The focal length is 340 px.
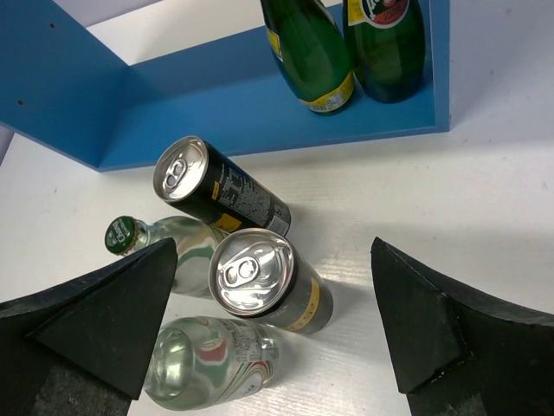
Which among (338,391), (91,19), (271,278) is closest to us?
(271,278)

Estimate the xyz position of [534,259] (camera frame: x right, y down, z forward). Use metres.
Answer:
(0.199, 0.042, 0.267)

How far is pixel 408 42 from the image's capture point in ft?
0.933

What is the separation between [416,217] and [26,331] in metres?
0.305

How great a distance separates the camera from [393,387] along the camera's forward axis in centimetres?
27.9

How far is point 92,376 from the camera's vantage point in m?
0.087

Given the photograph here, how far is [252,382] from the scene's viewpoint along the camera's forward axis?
275 mm

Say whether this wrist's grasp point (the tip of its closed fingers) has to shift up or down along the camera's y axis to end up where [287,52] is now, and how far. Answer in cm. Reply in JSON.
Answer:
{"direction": "up", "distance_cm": 15.4}

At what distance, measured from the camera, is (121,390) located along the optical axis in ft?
0.335

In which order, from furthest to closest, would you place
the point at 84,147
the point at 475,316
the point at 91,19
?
the point at 91,19
the point at 84,147
the point at 475,316

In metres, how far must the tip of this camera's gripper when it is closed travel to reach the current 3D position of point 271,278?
0.055

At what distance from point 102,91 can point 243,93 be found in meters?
0.256

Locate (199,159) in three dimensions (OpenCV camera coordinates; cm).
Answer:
(-6.2, -3.5, 25.1)

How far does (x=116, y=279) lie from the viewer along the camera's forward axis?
0.100 metres

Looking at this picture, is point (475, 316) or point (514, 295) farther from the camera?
point (514, 295)

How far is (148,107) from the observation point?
1.733 feet

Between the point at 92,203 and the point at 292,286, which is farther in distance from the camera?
the point at 92,203

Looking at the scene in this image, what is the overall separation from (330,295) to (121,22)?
687 millimetres

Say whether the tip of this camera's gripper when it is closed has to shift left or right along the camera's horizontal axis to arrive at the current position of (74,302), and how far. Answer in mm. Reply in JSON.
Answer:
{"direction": "left", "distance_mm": 45}

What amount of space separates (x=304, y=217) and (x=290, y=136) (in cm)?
9.8

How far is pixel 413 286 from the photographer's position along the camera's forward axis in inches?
3.86

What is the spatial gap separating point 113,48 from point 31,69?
0.245 metres

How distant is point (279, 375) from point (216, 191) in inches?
7.39

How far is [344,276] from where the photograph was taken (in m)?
0.326

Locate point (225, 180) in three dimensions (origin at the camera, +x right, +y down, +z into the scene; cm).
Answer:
(-4.5, -2.0, 26.3)

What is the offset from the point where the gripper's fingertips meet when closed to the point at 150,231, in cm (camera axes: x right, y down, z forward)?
(-9.1, 0.0, 9.5)

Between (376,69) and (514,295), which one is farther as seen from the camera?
(376,69)
